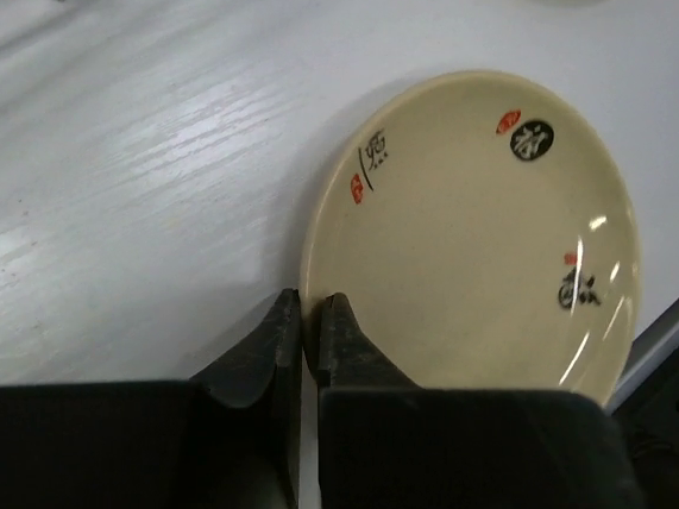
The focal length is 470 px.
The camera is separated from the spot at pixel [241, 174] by 14.7 cm.
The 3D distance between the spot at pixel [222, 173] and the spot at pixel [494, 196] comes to 10.0 cm.
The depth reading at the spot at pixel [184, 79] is 14.0 cm.
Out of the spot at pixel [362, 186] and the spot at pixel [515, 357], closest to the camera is the spot at pixel [362, 186].
